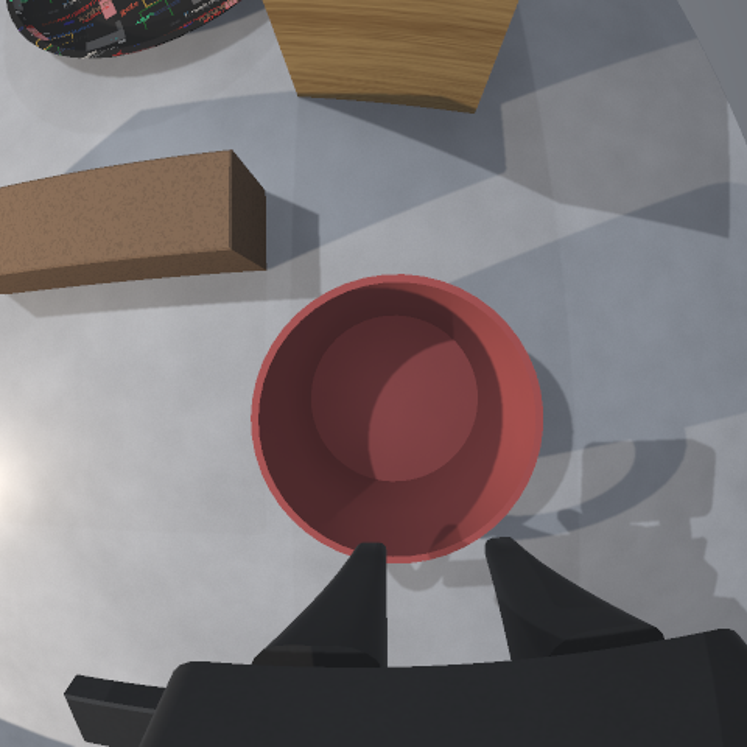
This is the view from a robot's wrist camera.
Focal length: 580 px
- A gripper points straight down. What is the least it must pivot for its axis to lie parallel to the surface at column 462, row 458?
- About 7 degrees.
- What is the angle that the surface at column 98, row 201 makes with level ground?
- About 0 degrees.
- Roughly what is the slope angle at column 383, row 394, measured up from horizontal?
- About 0 degrees.
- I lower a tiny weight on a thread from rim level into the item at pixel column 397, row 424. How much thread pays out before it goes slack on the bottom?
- About 2.8 in.
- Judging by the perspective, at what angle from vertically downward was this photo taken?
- About 3 degrees.
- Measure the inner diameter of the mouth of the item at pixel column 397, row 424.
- About 3.2 in.
